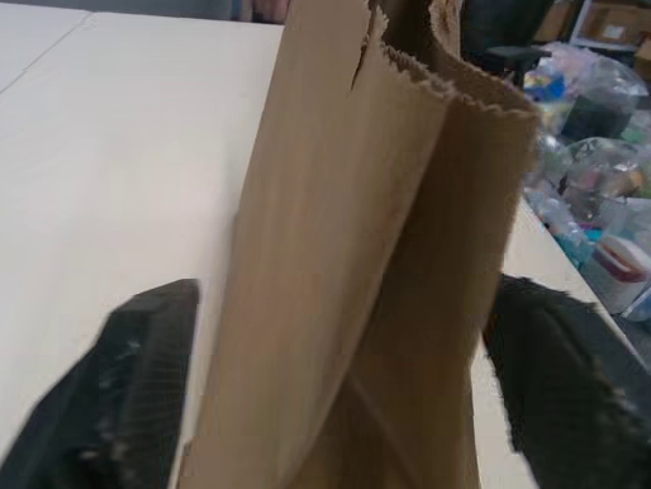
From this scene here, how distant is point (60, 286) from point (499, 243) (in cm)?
24.4

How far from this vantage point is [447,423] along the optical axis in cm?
8.5

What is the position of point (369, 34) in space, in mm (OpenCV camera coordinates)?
(7, -33, 81)

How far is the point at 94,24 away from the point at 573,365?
699 millimetres

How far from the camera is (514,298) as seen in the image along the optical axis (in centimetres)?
8.3

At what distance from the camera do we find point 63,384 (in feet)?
0.218

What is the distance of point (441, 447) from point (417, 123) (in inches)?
2.22

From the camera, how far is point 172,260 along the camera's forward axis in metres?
0.280

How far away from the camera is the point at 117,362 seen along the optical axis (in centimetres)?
6.7

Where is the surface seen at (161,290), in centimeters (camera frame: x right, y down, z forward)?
(-2.9, 0.8, 8.7)

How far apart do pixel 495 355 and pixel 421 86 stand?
49 millimetres

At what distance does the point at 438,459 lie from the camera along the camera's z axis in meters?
0.088

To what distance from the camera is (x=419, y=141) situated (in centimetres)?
6.3

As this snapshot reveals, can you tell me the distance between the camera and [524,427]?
0.078m

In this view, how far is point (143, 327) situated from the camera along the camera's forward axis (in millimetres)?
72

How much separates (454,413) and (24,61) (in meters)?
0.564

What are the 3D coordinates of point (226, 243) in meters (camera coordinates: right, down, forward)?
(-0.059, 0.000, 0.299)
